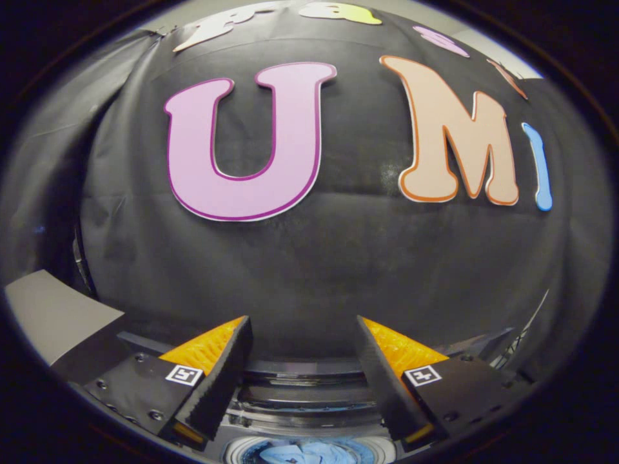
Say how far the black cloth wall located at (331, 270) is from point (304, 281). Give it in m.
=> Approximately 0.047 metres.
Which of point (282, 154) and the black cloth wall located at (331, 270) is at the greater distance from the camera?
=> It would be the black cloth wall located at (331, 270).
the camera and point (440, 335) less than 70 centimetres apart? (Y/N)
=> Y
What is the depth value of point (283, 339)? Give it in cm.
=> I'd estimate 35.6 centimetres.
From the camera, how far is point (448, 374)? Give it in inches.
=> Point (448, 374) sits about 2.1 inches away.
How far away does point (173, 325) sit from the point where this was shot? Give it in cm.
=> The camera is 39.2 centimetres from point (173, 325).
